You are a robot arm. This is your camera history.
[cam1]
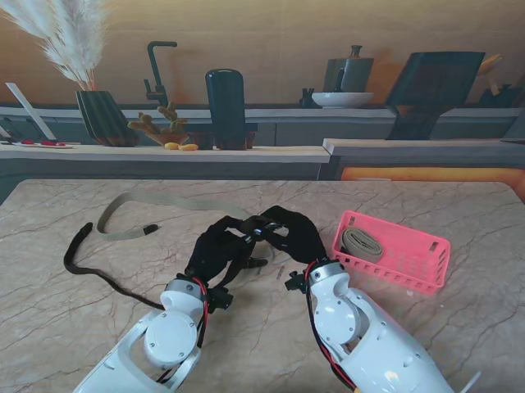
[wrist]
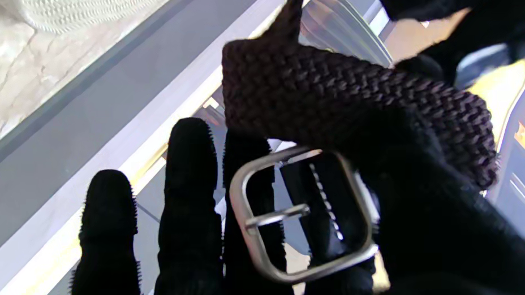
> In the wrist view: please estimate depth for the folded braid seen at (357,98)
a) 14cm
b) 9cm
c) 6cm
b) 9cm
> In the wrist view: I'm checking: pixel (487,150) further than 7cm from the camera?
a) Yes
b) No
a) Yes
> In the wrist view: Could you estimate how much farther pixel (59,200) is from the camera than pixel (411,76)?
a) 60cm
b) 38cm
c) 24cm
c) 24cm
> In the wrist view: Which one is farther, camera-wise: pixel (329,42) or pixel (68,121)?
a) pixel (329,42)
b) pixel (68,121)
a) pixel (329,42)
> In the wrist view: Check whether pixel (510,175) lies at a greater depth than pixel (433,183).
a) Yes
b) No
a) Yes
